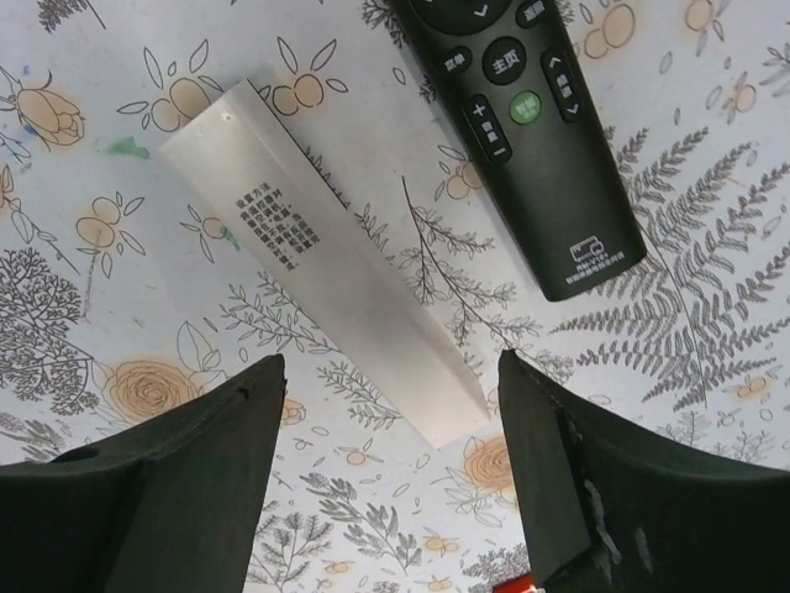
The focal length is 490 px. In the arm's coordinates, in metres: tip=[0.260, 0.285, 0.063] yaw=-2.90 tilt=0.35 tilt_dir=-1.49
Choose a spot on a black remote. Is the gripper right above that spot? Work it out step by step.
Black remote: at (498, 58)
Spot straight below the gripper: (387, 321)
Gap right in the picture ≈ 0.031 m
Gap up in the picture ≈ 0.082 m
Picture right, in the arm's axes = (cos(yaw), sin(yaw)) = (cos(-2.90), sin(-2.90)) = (-0.971, -0.239)
Picture up, in the arm's axes = (-sin(yaw), cos(yaw)) = (0.239, -0.971)
Move = gap right × picture right + gap up × picture up = 0.031 × (-0.971, -0.239) + 0.082 × (0.239, -0.971) = (-0.011, -0.087) m
Target = tip + move = (0.260, 0.285) + (-0.011, -0.087) = (0.249, 0.198) m
Distance to move = √((-0.011)² + (-0.087)²) = 0.088 m
Lined up (within 0.02 m)? 0.088 ≥ 0.02, so no
